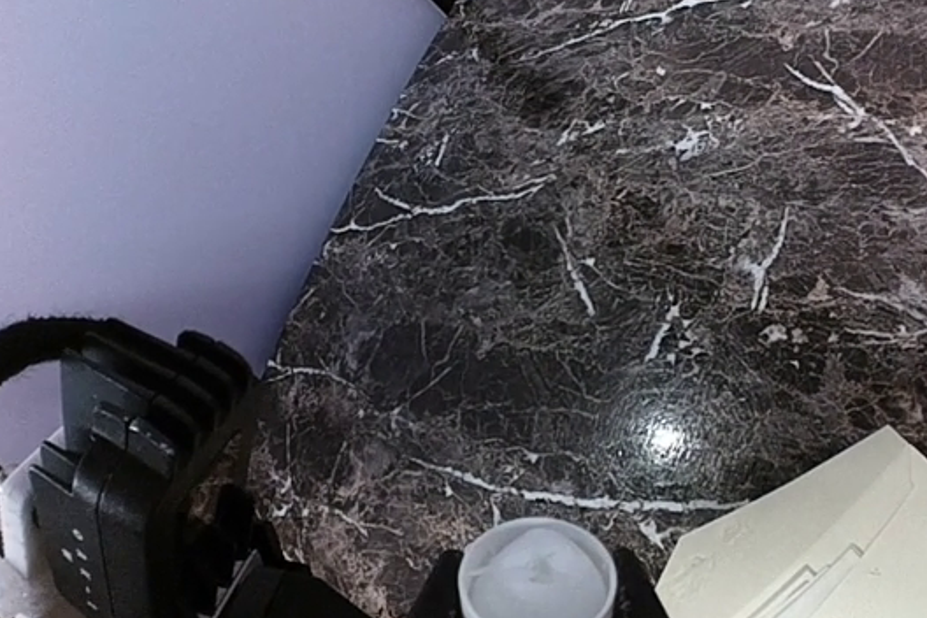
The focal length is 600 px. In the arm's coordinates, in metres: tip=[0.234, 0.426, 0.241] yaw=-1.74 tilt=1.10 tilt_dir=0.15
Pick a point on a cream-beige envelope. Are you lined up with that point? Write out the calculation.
Cream-beige envelope: at (862, 576)
Spot straight below the gripper: (780, 577)
Error right in the picture ≈ 0.042 m
Error up in the picture ≈ -0.007 m
Picture right, in the arm's axes = (cos(yaw), sin(yaw)) = (cos(-1.74), sin(-1.74)) = (-0.168, -0.986)
Picture up, in the arm's axes = (-sin(yaw), cos(yaw)) = (0.986, -0.168)
Move = error right · picture right + error up · picture up = 0.042 · (-0.168, -0.986) + (-0.007) · (0.986, -0.168) = (-0.014, -0.040) m
Target = tip + move = (0.234, 0.426) + (-0.014, -0.040) = (0.220, 0.386) m
Distance to move = √((-0.014)² + (-0.040)²) = 0.042 m
Lined up (within 0.02 m)? 0.042 ≥ 0.02, so no
